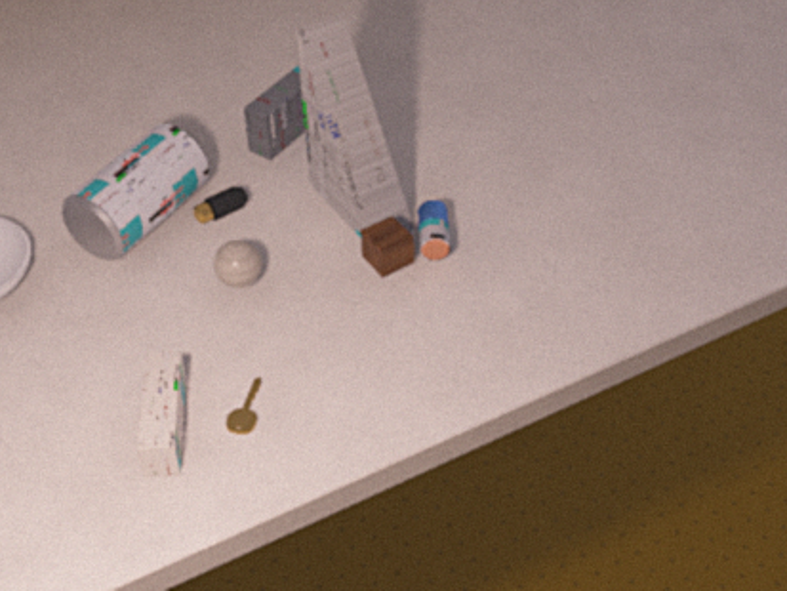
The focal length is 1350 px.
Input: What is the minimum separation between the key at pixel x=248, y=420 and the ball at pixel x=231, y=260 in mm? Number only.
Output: 93
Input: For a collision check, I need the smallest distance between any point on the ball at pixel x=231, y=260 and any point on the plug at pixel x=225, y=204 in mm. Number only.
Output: 55
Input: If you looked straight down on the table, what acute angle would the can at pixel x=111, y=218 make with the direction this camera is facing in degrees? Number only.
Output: 34
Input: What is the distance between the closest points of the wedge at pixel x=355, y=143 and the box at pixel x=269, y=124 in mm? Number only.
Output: 49
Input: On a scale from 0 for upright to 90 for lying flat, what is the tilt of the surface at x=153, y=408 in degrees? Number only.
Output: 90
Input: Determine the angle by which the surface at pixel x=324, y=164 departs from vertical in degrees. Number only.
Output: 0
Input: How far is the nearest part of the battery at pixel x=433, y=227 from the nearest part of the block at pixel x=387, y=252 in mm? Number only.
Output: 6
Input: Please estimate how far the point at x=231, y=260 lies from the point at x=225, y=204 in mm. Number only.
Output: 93
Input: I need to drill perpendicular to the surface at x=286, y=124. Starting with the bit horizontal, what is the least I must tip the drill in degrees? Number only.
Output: 0
